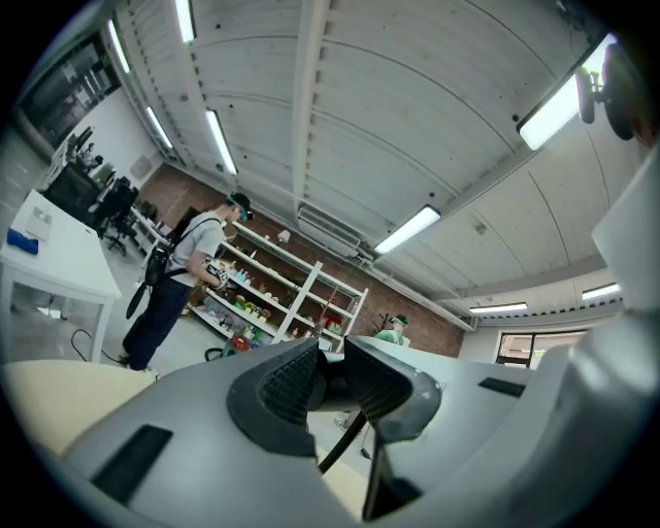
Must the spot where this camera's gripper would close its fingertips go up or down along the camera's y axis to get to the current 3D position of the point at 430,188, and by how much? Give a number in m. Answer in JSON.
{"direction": "up", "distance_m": 0.880}

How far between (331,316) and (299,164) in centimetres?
261.9

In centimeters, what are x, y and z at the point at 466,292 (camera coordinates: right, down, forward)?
(273.2, 59.1, 250.5)

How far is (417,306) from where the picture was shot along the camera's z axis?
137.21 inches

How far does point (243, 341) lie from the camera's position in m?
1.633

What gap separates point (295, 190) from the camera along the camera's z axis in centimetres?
229.4

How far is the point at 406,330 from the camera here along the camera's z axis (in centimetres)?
328.1

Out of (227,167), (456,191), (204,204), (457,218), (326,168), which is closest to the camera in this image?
(456,191)

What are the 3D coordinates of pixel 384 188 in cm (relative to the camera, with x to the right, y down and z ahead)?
(66.5, -94.1, 177.1)

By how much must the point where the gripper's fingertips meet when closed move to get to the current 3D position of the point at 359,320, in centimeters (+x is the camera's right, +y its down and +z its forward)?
(59.8, 116.8, 304.8)

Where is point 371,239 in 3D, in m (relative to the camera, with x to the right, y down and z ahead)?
(0.700, -0.403, 2.589)

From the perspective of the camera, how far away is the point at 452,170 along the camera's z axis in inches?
44.81

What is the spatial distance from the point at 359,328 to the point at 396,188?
2710 millimetres

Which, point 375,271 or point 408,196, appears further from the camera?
point 375,271

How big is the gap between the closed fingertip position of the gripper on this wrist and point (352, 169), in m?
2.056

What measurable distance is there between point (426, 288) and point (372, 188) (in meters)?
2.857

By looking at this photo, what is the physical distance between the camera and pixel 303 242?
337.4cm

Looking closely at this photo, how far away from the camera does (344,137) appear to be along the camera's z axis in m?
1.399

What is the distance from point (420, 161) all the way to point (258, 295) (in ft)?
9.244

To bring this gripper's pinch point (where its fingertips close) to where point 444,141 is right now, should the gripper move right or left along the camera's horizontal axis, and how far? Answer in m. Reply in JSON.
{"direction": "right", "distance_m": 0.989}

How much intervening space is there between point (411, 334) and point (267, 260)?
370.9cm

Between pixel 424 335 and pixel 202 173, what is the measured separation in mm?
7371

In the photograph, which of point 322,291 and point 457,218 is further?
point 322,291

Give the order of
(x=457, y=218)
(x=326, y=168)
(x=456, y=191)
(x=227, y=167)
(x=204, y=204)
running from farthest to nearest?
(x=204, y=204) > (x=227, y=167) > (x=326, y=168) > (x=457, y=218) > (x=456, y=191)

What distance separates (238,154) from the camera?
2310 mm

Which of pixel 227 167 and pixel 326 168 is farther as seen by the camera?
pixel 227 167

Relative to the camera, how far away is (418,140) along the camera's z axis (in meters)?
1.087
